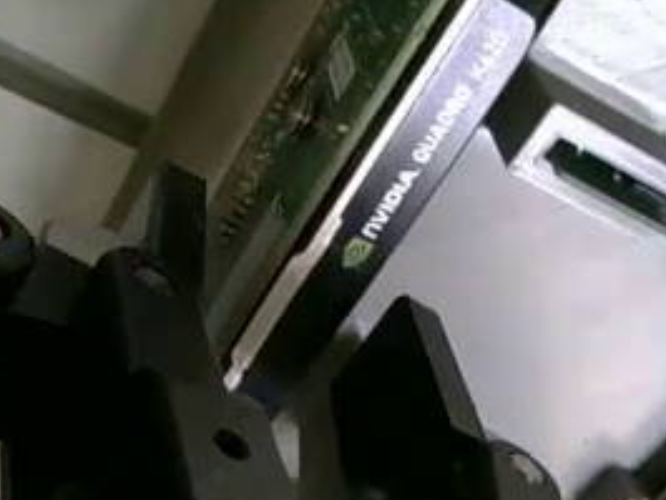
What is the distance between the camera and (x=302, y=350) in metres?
0.144

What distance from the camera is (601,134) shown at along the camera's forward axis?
186mm

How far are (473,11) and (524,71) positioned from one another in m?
0.081

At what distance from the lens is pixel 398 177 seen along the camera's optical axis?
0.433 feet

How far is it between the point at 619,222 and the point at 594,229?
2.9cm

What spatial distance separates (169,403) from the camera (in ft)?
0.287

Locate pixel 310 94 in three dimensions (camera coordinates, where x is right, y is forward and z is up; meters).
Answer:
(-0.004, 0.156, 0.024)

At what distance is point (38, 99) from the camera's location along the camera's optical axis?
20.7 cm

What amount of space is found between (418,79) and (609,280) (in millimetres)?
118

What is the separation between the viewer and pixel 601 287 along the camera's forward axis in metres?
0.229

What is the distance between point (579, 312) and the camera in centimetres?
23.2

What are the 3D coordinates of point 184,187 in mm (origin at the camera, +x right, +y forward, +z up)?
(-21, 142, 9)

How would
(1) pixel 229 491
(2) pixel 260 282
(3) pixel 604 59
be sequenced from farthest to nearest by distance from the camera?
1. (3) pixel 604 59
2. (2) pixel 260 282
3. (1) pixel 229 491

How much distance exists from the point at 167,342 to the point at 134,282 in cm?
1.0

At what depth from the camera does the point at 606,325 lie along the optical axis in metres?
0.234

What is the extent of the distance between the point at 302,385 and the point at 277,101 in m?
0.057

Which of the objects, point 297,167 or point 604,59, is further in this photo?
point 604,59

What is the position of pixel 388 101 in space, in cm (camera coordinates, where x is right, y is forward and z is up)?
(0.7, 13.0, 1.9)

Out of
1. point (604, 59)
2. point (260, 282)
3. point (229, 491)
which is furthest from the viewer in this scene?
point (604, 59)

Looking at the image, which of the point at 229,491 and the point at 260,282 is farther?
the point at 260,282

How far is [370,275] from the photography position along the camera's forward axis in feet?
0.456
